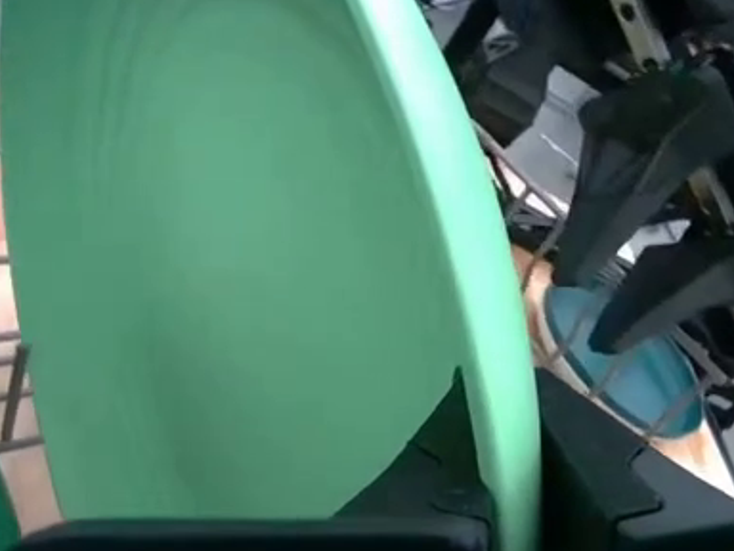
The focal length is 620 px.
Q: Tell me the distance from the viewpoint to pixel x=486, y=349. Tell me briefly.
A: About 6.8cm from the camera.
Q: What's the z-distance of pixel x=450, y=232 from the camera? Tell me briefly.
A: It's roughly 6.8cm from the lens.
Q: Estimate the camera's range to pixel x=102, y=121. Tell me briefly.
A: The depth is 18.7cm.
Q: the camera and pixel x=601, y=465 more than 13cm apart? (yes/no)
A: no
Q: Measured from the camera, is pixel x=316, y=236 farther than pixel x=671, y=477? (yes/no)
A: yes
